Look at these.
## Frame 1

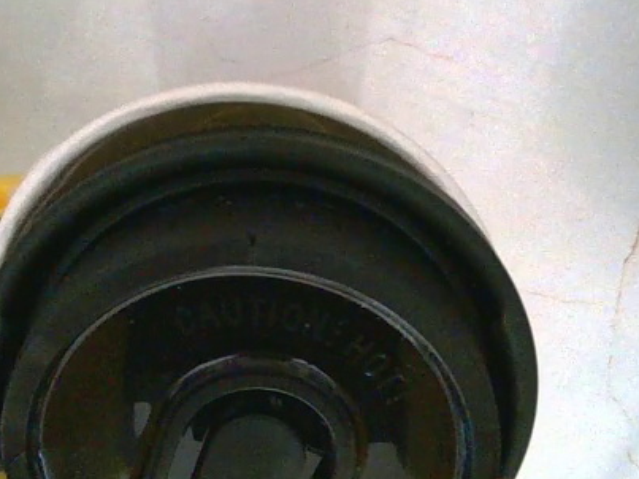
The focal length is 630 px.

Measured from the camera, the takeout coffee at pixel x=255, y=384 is 7.7cm away.
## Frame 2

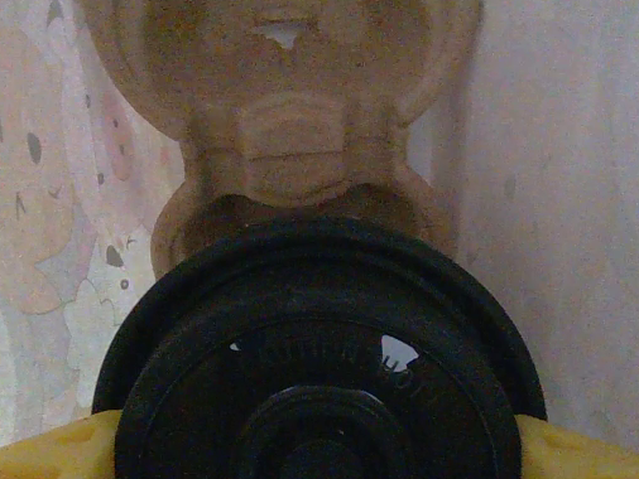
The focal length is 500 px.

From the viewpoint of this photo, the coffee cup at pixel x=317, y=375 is 7.5cm away.
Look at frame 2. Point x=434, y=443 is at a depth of 7.6cm.
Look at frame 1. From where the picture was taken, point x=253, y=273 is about 7.2cm away.
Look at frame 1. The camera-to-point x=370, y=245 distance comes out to 7.7cm.
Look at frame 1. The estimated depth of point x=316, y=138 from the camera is 7.9cm.
